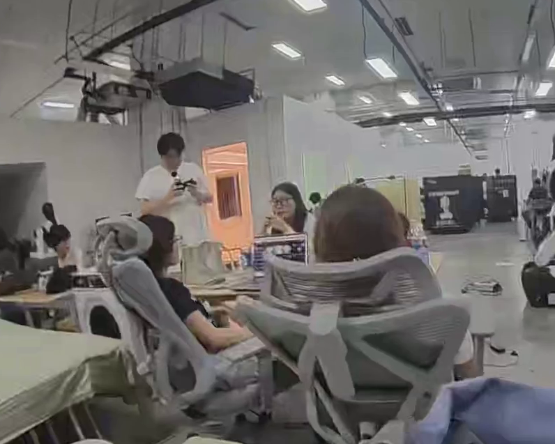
1. How far does the camera sit from point (235,78)?
Looking through the camera, point (235,78) is about 21.8 feet away.
2. how far away is point (190,387) from the camera in this shot
The depth of point (190,387) is 4.6 feet.
3. Not the pixel distance, the real one: how far is point (248,48) from point (235,78)?
The straight-line distance between point (248,48) and point (235,78) is 3.0 feet.
4. Farther one, point (248,48) or point (463,348)?
Between point (248,48) and point (463,348), the object deeper in the scene is point (248,48).
5. What's the length of the vector from point (373,427) to point (97,183)?
The vector from point (373,427) to point (97,183) has a length of 22.4 feet.
6. I'd like the distance from the camera to point (185,93).
Point (185,93) has a depth from the camera of 21.7 feet.
7. What is the distance between the camera and point (97,183)?
Judging by eye, point (97,183) is 21.8 feet from the camera.
8. Camera distance of point (373,427)?
Point (373,427) has a depth from the camera of 2.8 feet.
